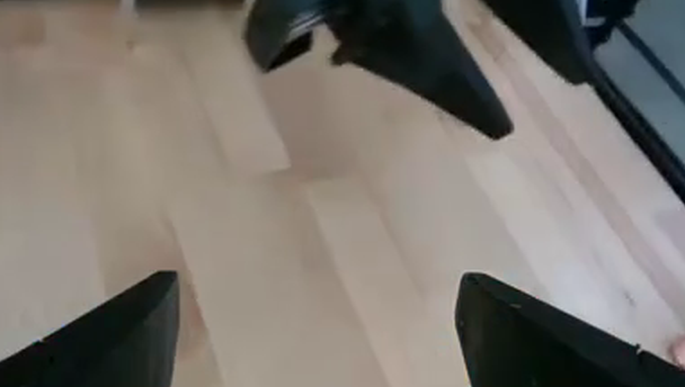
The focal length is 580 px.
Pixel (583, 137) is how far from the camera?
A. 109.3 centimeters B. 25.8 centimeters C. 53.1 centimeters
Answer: C
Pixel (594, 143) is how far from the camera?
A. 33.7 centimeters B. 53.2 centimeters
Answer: B
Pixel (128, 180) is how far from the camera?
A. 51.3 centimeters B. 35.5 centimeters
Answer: B
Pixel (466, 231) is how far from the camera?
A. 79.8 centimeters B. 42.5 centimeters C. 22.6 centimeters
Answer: B
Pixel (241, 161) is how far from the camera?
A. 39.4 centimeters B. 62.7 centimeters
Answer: A
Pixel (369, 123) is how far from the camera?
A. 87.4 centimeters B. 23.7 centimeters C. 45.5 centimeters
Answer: C
